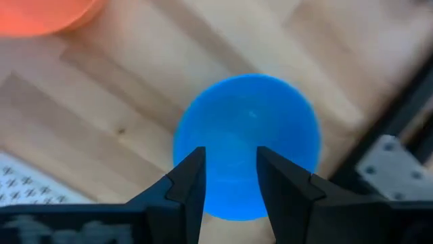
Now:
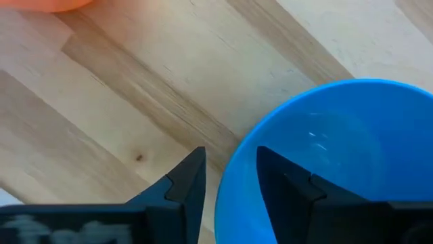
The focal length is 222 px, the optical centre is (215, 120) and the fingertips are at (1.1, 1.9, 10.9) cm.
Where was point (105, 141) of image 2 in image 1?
[96, 121]
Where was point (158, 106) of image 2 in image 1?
[132, 94]
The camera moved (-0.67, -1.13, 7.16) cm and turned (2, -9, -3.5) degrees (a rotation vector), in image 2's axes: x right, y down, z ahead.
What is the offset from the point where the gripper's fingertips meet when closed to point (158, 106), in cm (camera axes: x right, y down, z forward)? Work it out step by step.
In image 1: (132, 94)
Lens distortion: small
With the camera's turn undone = (132, 94) rotated by (-2, 9, 3.5) degrees = (171, 99)
Shift in x = 171 - 158 = 13 px
Pixels from centre = 171 - 215 = -44 px
Depth = (focal length * move right - pixels from centre * move ahead) / shift = (222 * (-0.67) - (-44) * 7.16) / 13 = (-148.74 - (-315.04)) / 13 = 166.3 / 13 = 12.8 cm
Right of the camera = (x - centre x) * depth / focal length = (158 - 215) * 12.8 / 222 = -3.3 cm
Down from the camera = (y - centre y) * depth / focal length = (106 - 120) * 12.8 / 222 = -0.8 cm
Offset = (right, down, depth) - fingertips = (-3.3, -0.8, 12.8) - (1.1, 1.9, 10.9) = (-4.4, -2.7, 1.9) cm
Between the fingers? no
